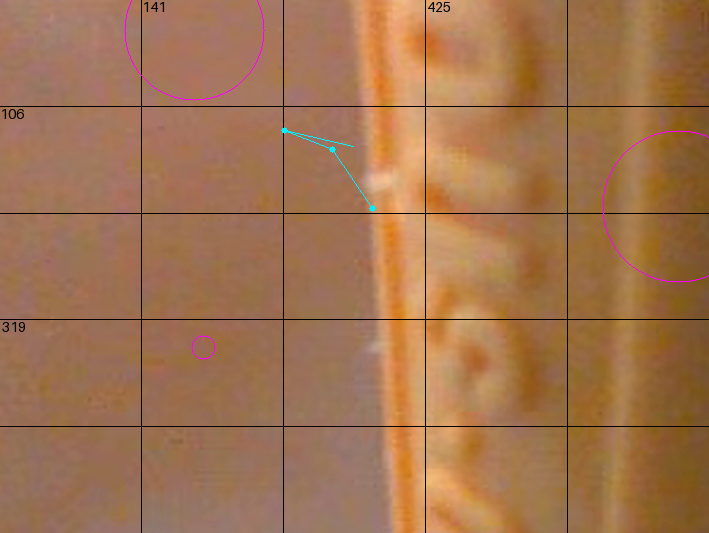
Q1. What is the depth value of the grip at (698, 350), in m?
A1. Roughly 0.048 metres from the viewpoint.

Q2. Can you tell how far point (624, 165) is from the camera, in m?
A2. It's about 0.047 metres away.

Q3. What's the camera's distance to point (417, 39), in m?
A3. 0.055 metres or so.

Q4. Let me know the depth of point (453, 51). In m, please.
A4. I'd estimate 0.053 metres.

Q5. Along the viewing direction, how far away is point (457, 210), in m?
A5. Close to 0.055 metres.

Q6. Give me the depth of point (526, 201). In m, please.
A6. 0.051 metres, roughly.

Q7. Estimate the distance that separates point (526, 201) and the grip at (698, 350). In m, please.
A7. Best guess: 0.012 metres.

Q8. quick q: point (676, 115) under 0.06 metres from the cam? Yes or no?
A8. Yes

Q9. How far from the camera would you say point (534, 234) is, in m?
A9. About 0.052 metres from the camera.

